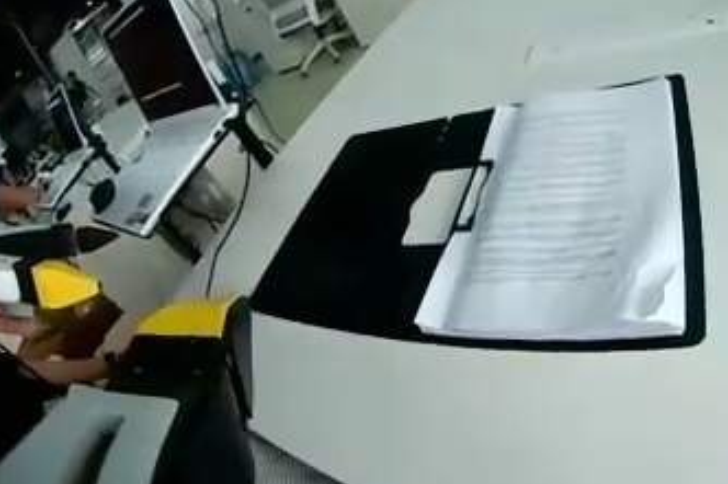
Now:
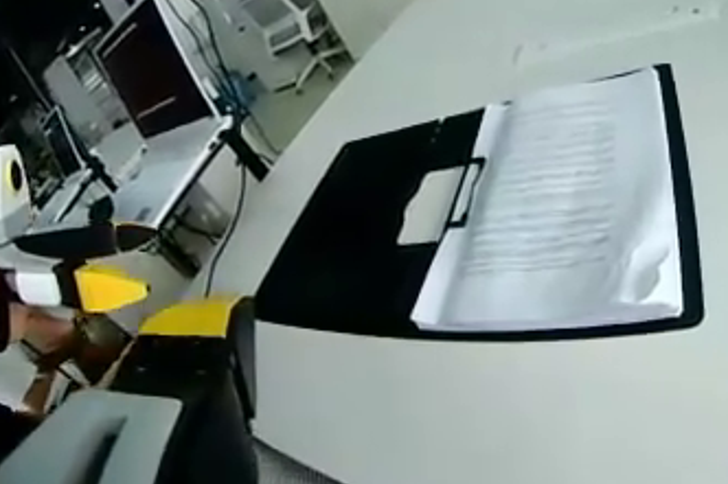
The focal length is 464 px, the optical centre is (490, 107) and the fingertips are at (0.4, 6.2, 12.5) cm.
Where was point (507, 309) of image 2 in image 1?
[511, 318]
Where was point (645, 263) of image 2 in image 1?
[651, 281]
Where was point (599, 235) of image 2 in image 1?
[606, 248]
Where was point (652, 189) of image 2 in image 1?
[660, 204]
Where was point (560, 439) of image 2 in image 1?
[560, 449]
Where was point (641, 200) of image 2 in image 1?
[649, 214]
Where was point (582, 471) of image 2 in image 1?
[581, 482]
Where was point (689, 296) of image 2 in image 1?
[692, 315]
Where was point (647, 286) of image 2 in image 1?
[652, 304]
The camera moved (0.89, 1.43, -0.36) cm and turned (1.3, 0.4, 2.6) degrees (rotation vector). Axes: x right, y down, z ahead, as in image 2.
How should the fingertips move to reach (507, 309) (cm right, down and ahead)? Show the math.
Match in image 1: (511, 318)
Lens distortion: too large to triangulate
Estimated depth ~ 32.4 cm
Right of the camera ~ 1.3 cm
Down from the camera ~ 15.2 cm
From the fingertips = (right, down, depth) - fingertips = (1.3, 15.2, 32.4) - (0.4, 6.2, 12.5) = (0.9, 9.0, 19.9) cm
Would the fingertips close on that exact spot? no
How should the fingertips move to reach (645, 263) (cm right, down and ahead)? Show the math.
Match in image 1: (651, 281)
Lens distortion: too large to triangulate
Estimated depth ~ 30.1 cm
Right of the camera ~ 11.0 cm
Down from the camera ~ 11.0 cm
From the fingertips = (right, down, depth) - fingertips = (11.0, 11.0, 30.1) - (0.4, 6.2, 12.5) = (10.6, 4.8, 17.6) cm
Would the fingertips close on that exact spot? no
